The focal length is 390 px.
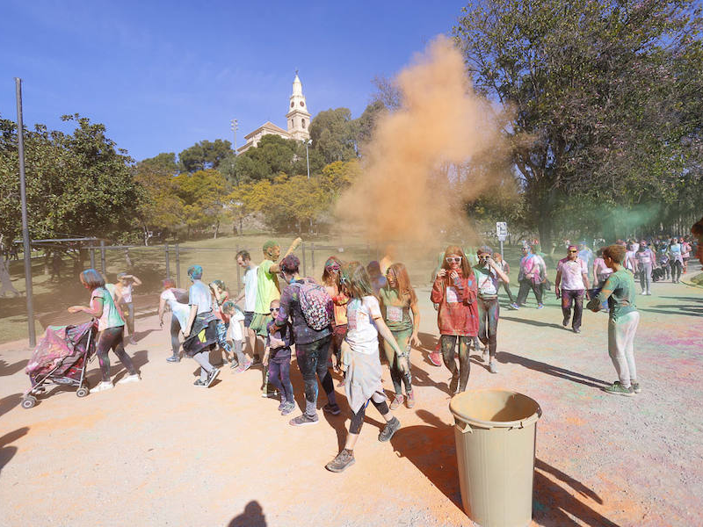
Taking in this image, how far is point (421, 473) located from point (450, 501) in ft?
1.36

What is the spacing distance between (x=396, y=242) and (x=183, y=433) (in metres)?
18.1

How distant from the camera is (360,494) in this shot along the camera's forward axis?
3.08 meters

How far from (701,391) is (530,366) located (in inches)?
78.9

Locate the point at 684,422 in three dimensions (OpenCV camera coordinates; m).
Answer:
(3.33, 1.60, 3.84)

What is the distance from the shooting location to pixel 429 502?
9.51 feet

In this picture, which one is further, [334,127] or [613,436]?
[334,127]

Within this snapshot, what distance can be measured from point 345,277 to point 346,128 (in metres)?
56.7

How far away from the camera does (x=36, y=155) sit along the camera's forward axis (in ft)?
46.5

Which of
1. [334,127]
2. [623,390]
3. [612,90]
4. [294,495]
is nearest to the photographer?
[294,495]

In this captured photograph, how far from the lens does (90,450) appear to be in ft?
13.4

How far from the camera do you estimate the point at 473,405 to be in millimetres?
2982

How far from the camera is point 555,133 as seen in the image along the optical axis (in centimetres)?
1924

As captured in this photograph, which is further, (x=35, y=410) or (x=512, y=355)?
(x=512, y=355)

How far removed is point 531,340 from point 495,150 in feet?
53.6

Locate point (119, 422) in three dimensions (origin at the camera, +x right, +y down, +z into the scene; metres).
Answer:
(-2.72, 1.86, 4.73)

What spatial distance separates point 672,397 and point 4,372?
1006 cm

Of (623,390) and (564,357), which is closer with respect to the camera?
(623,390)

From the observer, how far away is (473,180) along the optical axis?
896 inches

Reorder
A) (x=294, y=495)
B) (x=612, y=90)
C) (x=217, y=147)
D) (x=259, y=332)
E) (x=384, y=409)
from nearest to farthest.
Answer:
(x=294, y=495), (x=384, y=409), (x=259, y=332), (x=612, y=90), (x=217, y=147)

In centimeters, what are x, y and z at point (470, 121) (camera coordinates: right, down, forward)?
(605, -720, 1980)

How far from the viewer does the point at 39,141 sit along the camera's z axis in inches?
604

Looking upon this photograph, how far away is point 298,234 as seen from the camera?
39265 millimetres
